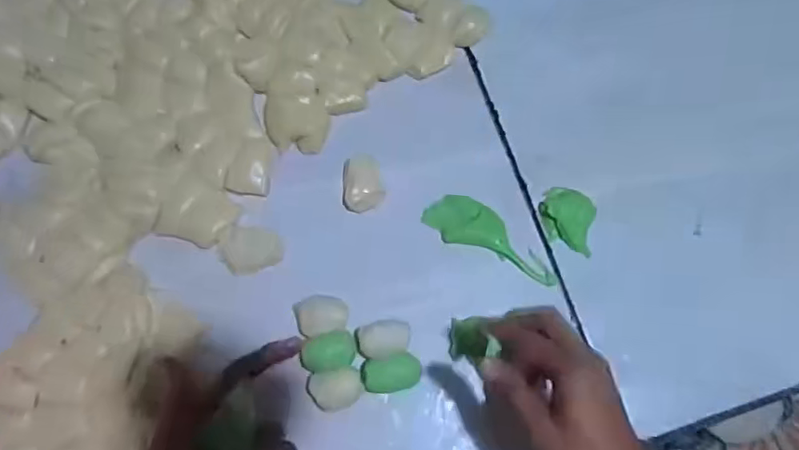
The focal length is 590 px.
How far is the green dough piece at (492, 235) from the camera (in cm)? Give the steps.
Edges: (420, 219), (554, 277)
Physical span ~ 12.5 cm
Span in the image = sqrt((554 - 420)**2 + (277 - 219)**2) = 146 px
Depth = focal length * physical span / span in the image = 590 * 12.5 / 146 = 50.5 cm
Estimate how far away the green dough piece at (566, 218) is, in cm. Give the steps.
Edges: (575, 189), (575, 252)
Physical span ~ 5.4 cm
Span in the image = 252 - 189 = 63 px
Depth = focal length * physical span / span in the image = 590 * 5.4 / 63 = 50.6 cm
